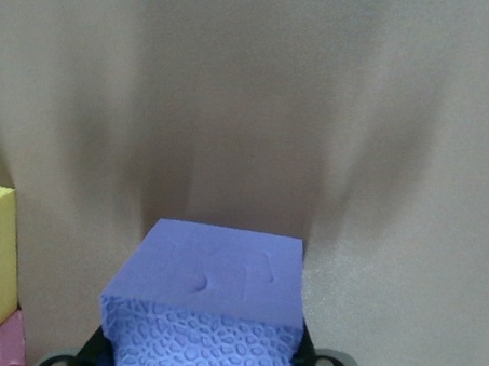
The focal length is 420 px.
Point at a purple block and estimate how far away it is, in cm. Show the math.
Pixel: (203, 308)
Opposite edges: (104, 328), (301, 328)
Size in the image = 301 - 104 = 197 px
Physical size ≈ 6.0 cm
Depth = focal length * physical size / size in the image = 420 * 6.0 / 197 = 12.8 cm
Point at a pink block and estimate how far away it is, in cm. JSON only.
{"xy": [2, 351], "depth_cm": 19.2}
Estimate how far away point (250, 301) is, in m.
0.129
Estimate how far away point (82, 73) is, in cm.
16.4
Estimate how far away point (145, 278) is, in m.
0.135
